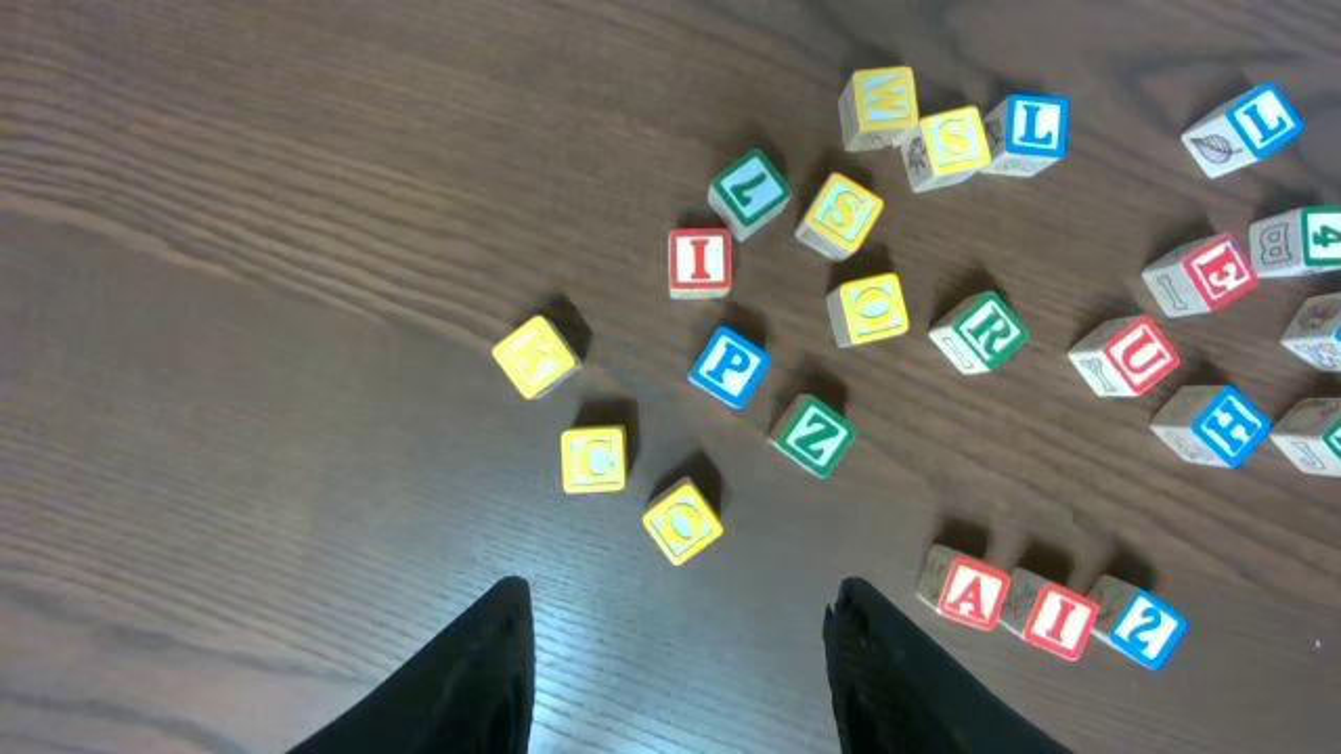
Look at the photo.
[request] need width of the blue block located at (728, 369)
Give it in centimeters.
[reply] 2.9
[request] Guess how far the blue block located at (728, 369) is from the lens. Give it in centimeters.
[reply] 33.0
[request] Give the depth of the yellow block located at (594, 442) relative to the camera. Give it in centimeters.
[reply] 32.6
